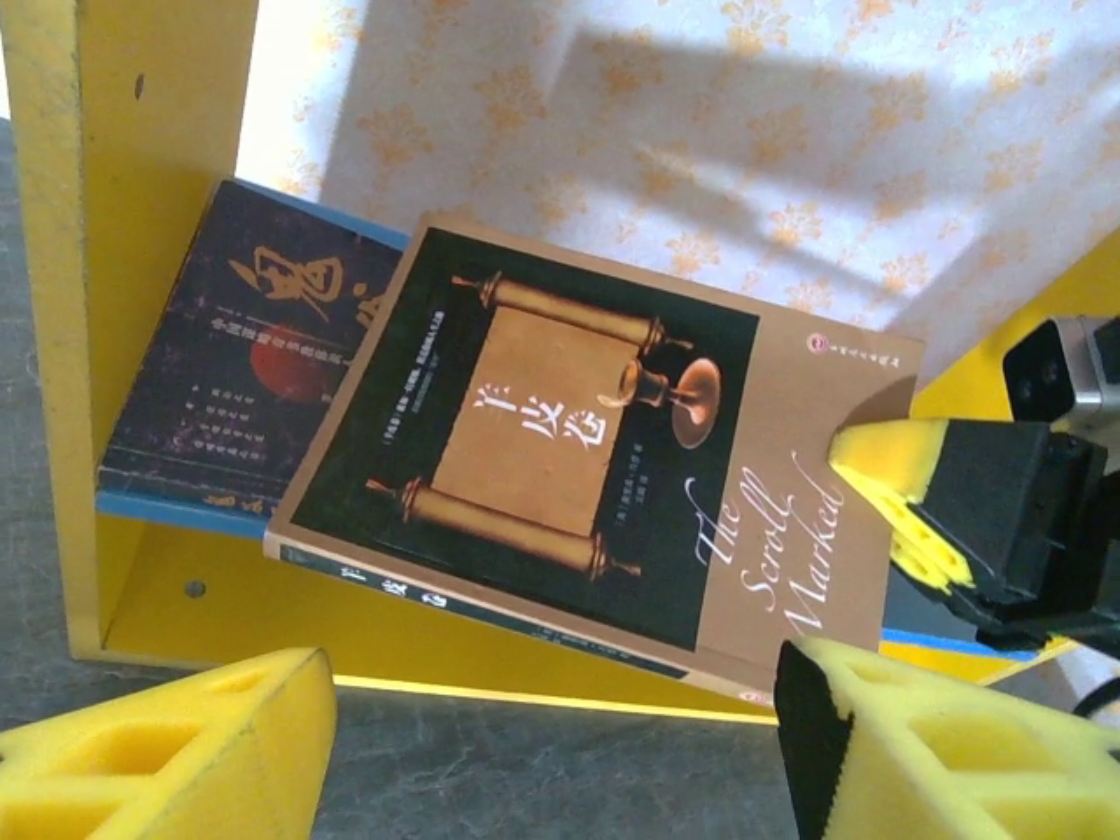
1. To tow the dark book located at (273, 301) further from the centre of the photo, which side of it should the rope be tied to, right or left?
left
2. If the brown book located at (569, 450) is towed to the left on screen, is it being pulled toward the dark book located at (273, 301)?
yes
